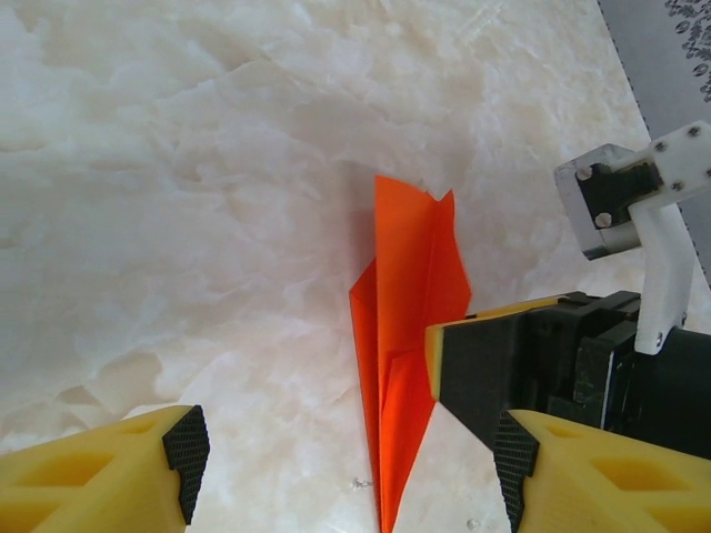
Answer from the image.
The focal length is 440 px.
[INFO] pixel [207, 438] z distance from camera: 9.6 cm.
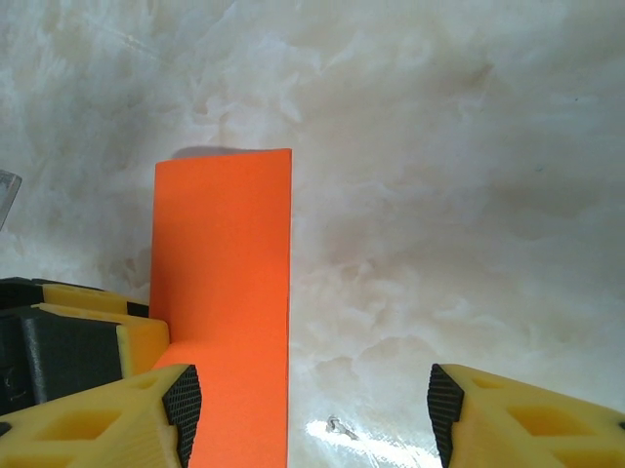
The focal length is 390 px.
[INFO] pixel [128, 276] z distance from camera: 26.2 cm.
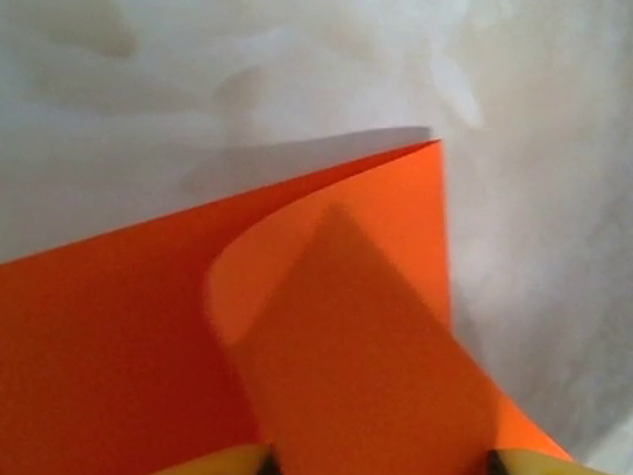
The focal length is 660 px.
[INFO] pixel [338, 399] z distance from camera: 9.2 cm.
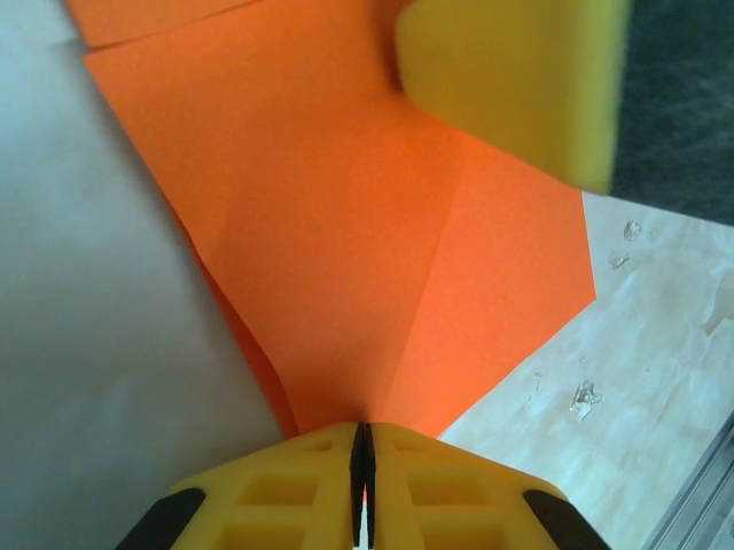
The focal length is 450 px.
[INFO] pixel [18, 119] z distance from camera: 5.5 cm.
